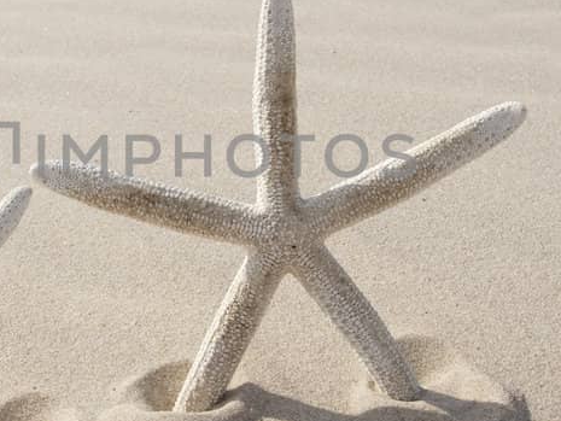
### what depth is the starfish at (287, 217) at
~35.0 cm

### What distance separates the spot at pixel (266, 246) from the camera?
~35.2 cm

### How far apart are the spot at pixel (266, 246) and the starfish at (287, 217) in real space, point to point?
~1.0 cm

